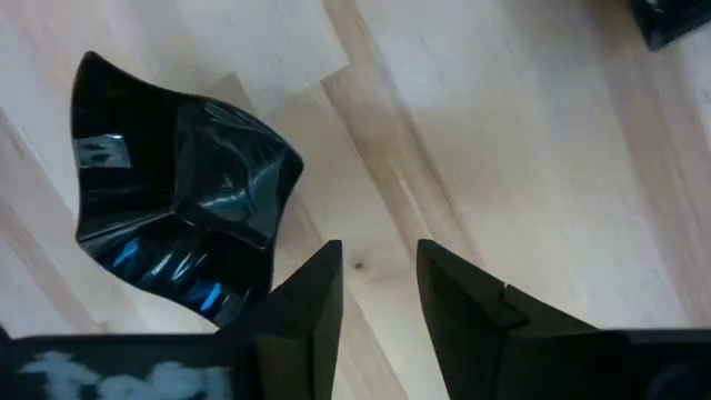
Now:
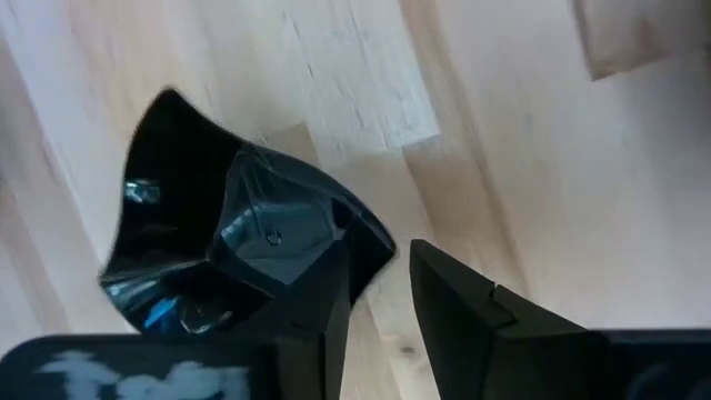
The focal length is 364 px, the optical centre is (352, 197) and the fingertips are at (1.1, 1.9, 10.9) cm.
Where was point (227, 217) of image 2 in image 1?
[180, 165]
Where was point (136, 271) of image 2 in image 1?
[106, 228]
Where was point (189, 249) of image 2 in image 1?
[153, 204]
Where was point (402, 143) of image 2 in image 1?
[320, 78]
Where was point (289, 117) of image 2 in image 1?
[219, 67]
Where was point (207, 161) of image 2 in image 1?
[152, 117]
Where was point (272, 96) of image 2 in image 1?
[202, 50]
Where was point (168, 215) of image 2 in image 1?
[128, 170]
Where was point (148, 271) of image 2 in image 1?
[117, 227]
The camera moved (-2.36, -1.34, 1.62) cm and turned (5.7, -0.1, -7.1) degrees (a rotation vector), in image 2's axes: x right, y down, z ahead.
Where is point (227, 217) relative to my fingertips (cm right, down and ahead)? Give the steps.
In image 1: (180, 165)
Lens distortion: small
With the camera's turn undone = (180, 165) rotated by (-5.7, 0.1, 7.1) degrees = (185, 180)
Disparity in x = 185 - 227 = -42 px
Pixels from centre = 185 - 352 = -167 px
Depth = (focal length * move right - pixels from centre * move ahead) / disparity = (364 * (-2.36) - (-167) * 1.62) / (-42) = (-859.04 - (-270.54)) / (-42) = -588.5 / (-42) = 14.0 cm
Right of the camera = (x - centre x) * depth / focal length = (227 - 352) * 14.0 / 364 = -4.8 cm
Down from the camera = (y - centre y) * depth / focal length = (217 - 197) * 14.0 / 364 = 0.8 cm
From the fingertips = (right, down, depth) - fingertips = (-4.8, 0.8, 14.0) - (1.1, 1.9, 10.9) = (-5.9, -1.1, 3.1) cm
Is that point where the fingertips would close? no
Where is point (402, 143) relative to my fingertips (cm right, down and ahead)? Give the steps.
In image 1: (320, 78)
Lens distortion: small
With the camera's turn undone = (320, 78) rotated by (-5.7, 0.1, 7.1) degrees = (334, 114)
Disparity in x = 334 - 402 = -68 px
Pixels from centre = 334 - 352 = -18 px
Depth = (focal length * move right - pixels from centre * move ahead) / disparity = (364 * (-2.36) - (-18) * 1.62) / (-68) = (-859.04 - (-29.16)) / (-68) = -829.88 / (-68) = 12.2 cm
Right of the camera = (x - centre x) * depth / focal length = (402 - 352) * 12.2 / 364 = 1.7 cm
Down from the camera = (y - centre y) * depth / focal length = (143 - 197) * 12.2 / 364 = -1.8 cm
From the fingertips = (right, down, depth) - fingertips = (1.7, -1.8, 12.2) - (1.1, 1.9, 10.9) = (0.6, -3.7, 1.3) cm
Is that point where the fingertips would close? no
